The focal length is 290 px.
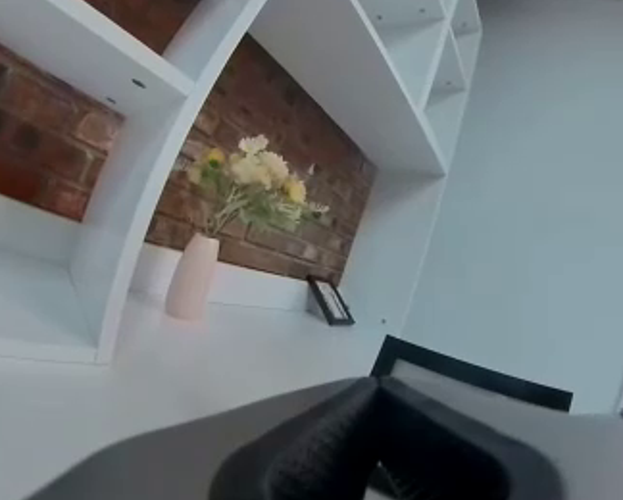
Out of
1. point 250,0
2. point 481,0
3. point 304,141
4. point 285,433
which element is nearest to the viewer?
point 285,433

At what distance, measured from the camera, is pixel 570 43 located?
799 millimetres

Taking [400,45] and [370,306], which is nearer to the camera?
[400,45]

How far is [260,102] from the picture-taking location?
0.62 meters

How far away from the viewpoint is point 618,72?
2.162 ft

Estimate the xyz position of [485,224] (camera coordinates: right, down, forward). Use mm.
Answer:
(624, -90, 917)

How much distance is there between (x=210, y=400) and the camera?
24.5 centimetres

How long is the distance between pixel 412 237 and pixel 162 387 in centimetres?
71.8

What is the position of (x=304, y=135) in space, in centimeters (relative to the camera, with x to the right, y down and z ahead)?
(-2.5, -30.7, 75.3)

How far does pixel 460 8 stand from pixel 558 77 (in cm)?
56.9

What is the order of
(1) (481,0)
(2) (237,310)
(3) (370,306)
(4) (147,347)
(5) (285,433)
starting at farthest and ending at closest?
(1) (481,0) > (3) (370,306) > (2) (237,310) > (4) (147,347) > (5) (285,433)

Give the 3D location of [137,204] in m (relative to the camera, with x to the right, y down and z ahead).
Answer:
(-0.144, -0.035, 0.229)

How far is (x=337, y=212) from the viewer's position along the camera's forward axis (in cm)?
95.0

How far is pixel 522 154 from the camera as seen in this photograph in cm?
87.5

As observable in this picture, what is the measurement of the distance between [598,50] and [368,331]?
156.6cm

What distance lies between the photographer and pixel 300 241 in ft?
2.81

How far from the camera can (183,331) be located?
37.7 cm

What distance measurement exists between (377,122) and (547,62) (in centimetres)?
103.5

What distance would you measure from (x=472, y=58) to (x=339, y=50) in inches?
26.74

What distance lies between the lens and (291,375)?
1.168ft

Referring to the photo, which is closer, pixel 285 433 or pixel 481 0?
pixel 285 433

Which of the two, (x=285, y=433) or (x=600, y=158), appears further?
(x=600, y=158)

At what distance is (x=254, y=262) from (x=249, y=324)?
0.840ft
